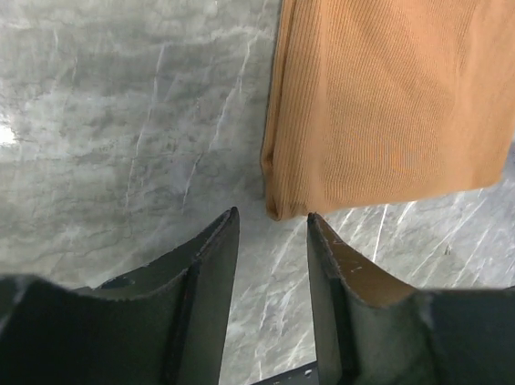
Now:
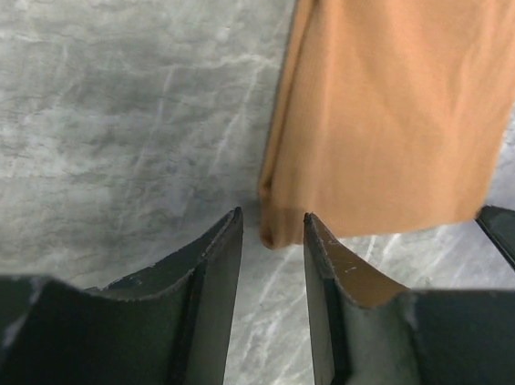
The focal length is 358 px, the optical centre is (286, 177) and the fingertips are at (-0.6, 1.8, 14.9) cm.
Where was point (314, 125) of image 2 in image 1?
[310, 95]
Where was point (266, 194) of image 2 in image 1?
[269, 167]
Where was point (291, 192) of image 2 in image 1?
[292, 165]
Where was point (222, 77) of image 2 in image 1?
[215, 52]
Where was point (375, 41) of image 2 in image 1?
[370, 3]
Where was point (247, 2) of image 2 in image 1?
out of view
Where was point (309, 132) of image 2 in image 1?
[306, 103]
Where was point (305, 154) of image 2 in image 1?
[304, 126]
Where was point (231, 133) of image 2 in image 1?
[229, 108]
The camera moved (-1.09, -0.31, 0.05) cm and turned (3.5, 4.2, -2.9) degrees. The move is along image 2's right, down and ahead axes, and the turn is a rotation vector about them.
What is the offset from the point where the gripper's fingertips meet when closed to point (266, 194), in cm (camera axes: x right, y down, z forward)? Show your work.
Match in image 1: (269, 167)
Lens distortion: small
Corrected for the turn = (269, 167) rotated by (-3.5, -4.2, 2.9) degrees = (243, 187)
Parallax in x = 243 − 266 = -23 px
Pixels from centre = 243 − 286 = -43 px
Depth = (focal length × move right − pixels from centre × move ahead) ÷ parallax = (358 × (-1.09) − (-43) × 0.05) ÷ (-23) = (-390.22 − (-2.15)) ÷ (-23) = -388.07 ÷ (-23) = 16.9 cm
Right of the camera = (x − centre x) × depth ÷ focal length = (266 − 286) × 16.9 ÷ 358 = -0.9 cm
Down from the camera = (y − centre y) × depth ÷ focal length = (194 − 177) × 16.9 ÷ 358 = 0.8 cm
From the fingertips = (right, down, depth) − fingertips = (-0.9, 0.8, 16.9) − (-0.6, 1.8, 14.9) = (-0.3, -1.0, 2.0) cm
Is that point where the fingertips would close? no
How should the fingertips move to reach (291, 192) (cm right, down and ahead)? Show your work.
Match in image 1: (292, 165)
Lens distortion: small
Corrected for the turn = (292, 165) rotated by (-3.5, -4.2, 2.9) degrees = (266, 187)
Parallax in x = 266 − 291 = -25 px
Pixels from centre = 266 − 286 = -20 px
Depth = (focal length × move right − pixels from centre × move ahead) ÷ parallax = (358 × (-1.09) − (-20) × 0.05) ÷ (-25) = (-390.22 − (-1)) ÷ (-25) = -389.22 ÷ (-25) = 15.6 cm
Right of the camera = (x − centre x) × depth ÷ focal length = (291 − 286) × 15.6 ÷ 358 = 0.2 cm
Down from the camera = (y − centre y) × depth ÷ focal length = (192 − 177) × 15.6 ÷ 358 = 0.7 cm
From the fingertips = (right, down, depth) − fingertips = (0.2, 0.7, 15.6) − (-0.6, 1.8, 14.9) = (0.8, -1.1, 0.7) cm
Is that point where the fingertips would close? maybe
